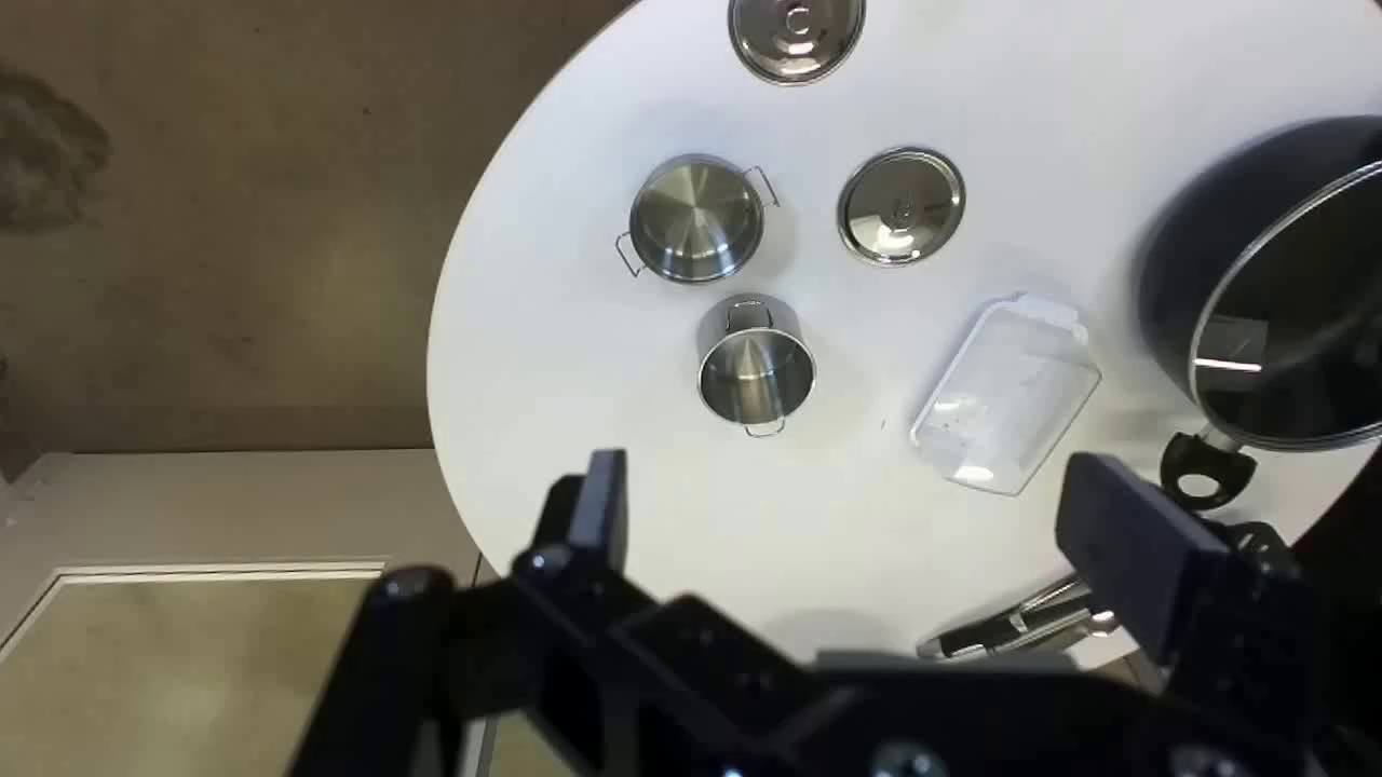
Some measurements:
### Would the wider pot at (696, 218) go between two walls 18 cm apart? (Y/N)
Y

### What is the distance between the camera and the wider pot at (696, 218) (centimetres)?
62.2

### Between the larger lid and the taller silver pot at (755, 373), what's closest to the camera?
larger lid

